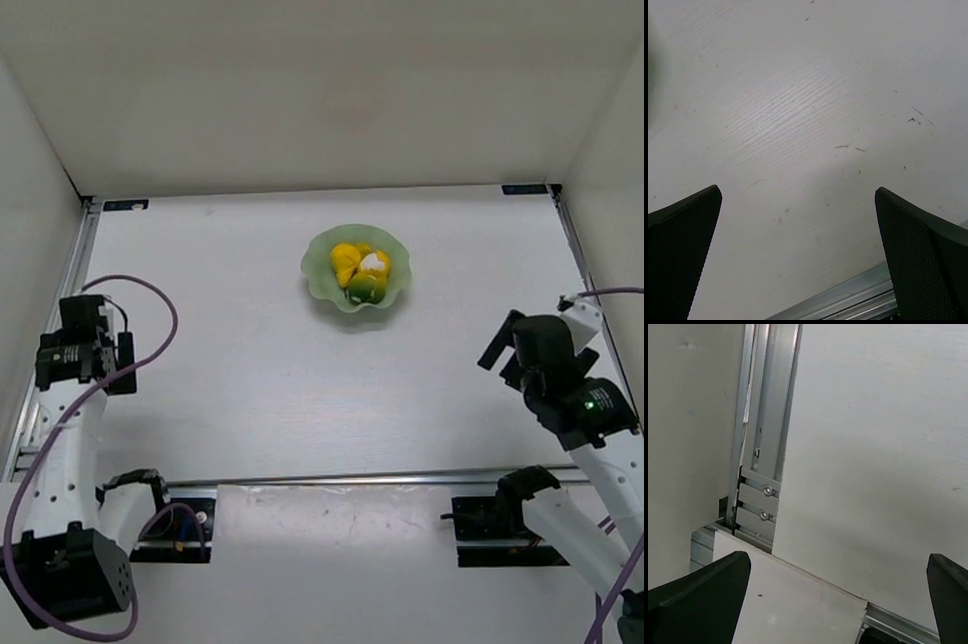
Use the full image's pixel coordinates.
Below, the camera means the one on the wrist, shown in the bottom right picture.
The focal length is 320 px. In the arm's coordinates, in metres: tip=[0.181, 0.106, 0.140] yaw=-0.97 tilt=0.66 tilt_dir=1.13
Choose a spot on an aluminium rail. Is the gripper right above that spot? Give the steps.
Aluminium rail: at (760, 430)
Going straight down, the gripper lands at: (901, 495)
Offset right in the image ≈ -0.150 m
Offset up in the image ≈ 0.050 m
Image right, in the arm's axes = (cos(yaw), sin(yaw)) = (cos(-0.97), sin(-0.97)) = (0.565, -0.825)
Image up, in the arm's axes = (-sin(yaw), cos(yaw)) = (0.825, 0.565)
Move = offset right * image right + offset up * image up = -0.150 * (0.565, -0.825) + 0.050 * (0.825, 0.565) = (-0.043, 0.152) m
Target = tip + move = (0.181, 0.106) + (-0.043, 0.152) = (0.138, 0.258) m
Length of the move = sqrt((-0.043)^2 + 0.152^2) = 0.158 m
Lined up (within 0.02 m)? 0.158 >= 0.02, so no
